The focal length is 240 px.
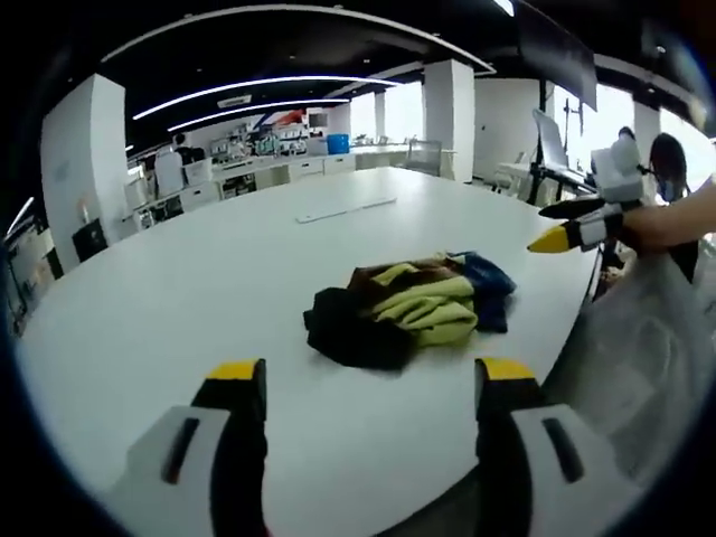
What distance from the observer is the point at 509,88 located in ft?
10.963

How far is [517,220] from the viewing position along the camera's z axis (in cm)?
56.0

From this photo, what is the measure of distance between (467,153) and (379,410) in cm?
516.5

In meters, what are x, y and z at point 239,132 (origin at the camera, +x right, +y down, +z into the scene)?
(-3.602, -3.647, 5.184)

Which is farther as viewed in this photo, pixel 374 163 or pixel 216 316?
pixel 374 163

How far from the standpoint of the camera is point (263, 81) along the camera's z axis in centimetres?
367.9

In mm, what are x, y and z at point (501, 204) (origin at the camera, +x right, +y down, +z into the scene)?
(453, -197, 692)

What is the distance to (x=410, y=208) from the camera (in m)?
0.641

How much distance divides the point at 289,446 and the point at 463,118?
5.193 metres

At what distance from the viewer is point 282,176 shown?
8.194 feet

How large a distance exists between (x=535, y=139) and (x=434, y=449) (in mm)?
5418

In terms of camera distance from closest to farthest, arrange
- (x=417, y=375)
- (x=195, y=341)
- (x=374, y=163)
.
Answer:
1. (x=417, y=375)
2. (x=195, y=341)
3. (x=374, y=163)

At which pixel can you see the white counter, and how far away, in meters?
(168, 302), 0.310 meters

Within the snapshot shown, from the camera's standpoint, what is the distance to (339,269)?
38.8cm

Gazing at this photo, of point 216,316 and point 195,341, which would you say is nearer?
point 195,341

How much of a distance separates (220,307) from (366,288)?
0.777 ft

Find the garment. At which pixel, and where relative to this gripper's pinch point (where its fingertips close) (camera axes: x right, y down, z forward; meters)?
(408, 310), offset (0.044, -0.001, 0.111)

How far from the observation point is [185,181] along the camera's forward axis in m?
1.752

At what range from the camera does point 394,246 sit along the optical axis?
44.7 cm

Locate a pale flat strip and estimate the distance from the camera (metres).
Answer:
(345, 210), 0.643 metres
